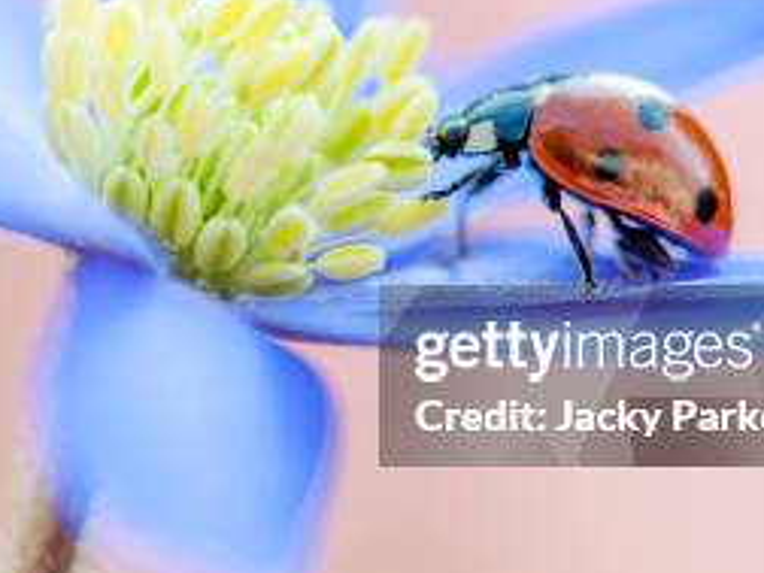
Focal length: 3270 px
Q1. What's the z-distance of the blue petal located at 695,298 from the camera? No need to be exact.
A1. 7 centimetres

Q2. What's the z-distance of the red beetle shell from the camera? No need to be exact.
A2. 8 centimetres

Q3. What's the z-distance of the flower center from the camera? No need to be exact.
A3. 8 centimetres

